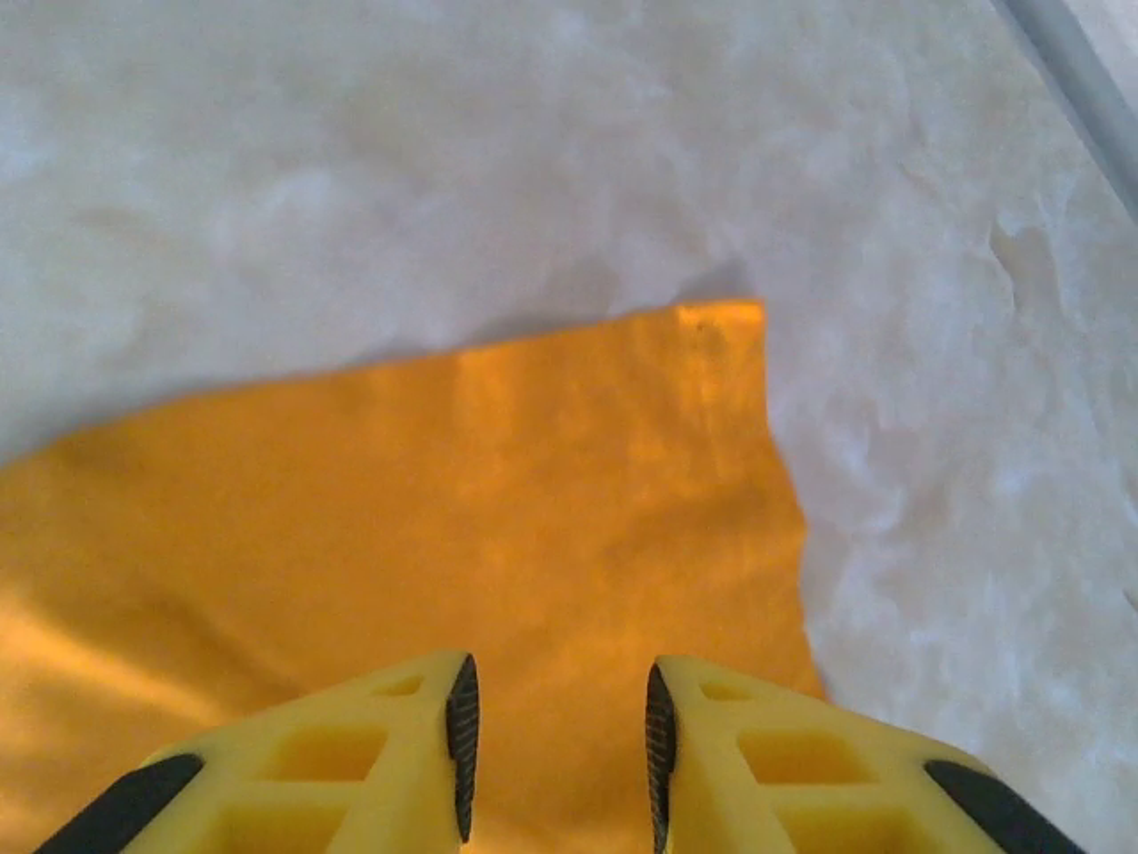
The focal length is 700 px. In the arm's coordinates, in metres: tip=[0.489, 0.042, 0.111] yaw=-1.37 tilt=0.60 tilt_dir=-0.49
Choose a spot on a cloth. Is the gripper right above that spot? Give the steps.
Cloth: at (562, 506)
Where the gripper would land: (419, 566)
Offset right in the picture ≈ 0.038 m
Offset up in the picture ≈ 0.014 m
Picture right, in the arm's axes = (cos(yaw), sin(yaw)) = (cos(-1.37), sin(-1.37)) = (0.199, -0.980)
Picture up, in the arm's axes = (-sin(yaw), cos(yaw)) = (0.980, 0.199)
Move = offset right × picture right + offset up × picture up = 0.038 × (0.199, -0.980) + 0.014 × (0.980, 0.199) = (0.021, -0.034) m
Goal = tip + move = (0.489, 0.042) + (0.021, -0.034) = (0.510, 0.008) m
Length of the move = √(0.021² + (-0.034)²) = 0.040 m
Lined up (within 0.02 m)? 0.040 ≥ 0.02, so no
